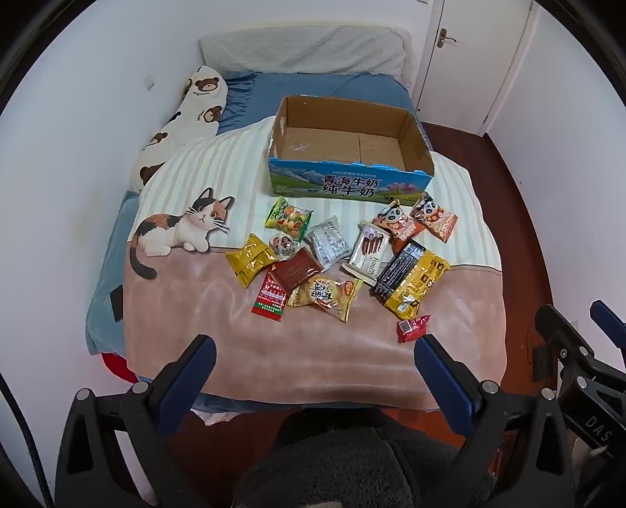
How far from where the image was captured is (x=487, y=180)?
1.499 metres

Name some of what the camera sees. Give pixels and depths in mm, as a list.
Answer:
- bear-print pillow [188, 117]: 1033 mm
- empty cardboard milk box [415, 156]: 465 mm
- green packet [288, 219]: 430 mm
- large black-and-yellow bag [411, 279]: 390 mm
- white Franzzi pack [370, 250]: 415 mm
- small red packet [413, 327]: 360 mm

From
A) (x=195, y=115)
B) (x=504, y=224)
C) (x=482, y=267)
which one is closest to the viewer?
(x=482, y=267)

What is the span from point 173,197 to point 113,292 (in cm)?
55.9

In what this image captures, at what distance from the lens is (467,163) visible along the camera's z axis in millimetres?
1562

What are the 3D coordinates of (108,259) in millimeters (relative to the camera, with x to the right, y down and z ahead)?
(-816, -10, 713)

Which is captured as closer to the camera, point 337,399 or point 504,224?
point 337,399

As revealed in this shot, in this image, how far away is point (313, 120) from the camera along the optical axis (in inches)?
20.84

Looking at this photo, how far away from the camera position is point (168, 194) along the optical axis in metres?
0.444

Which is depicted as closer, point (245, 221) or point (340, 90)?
point (245, 221)

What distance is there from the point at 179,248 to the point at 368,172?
1.213ft

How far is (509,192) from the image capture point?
1.459 m

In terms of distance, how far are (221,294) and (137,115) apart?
115.8 centimetres

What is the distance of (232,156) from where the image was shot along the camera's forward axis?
47.6cm

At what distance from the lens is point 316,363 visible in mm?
349

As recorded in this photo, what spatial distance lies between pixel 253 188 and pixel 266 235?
0.347 feet

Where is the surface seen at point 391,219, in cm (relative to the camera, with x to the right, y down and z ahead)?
(15.0, -8.0, 43.3)

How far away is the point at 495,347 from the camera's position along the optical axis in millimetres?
326
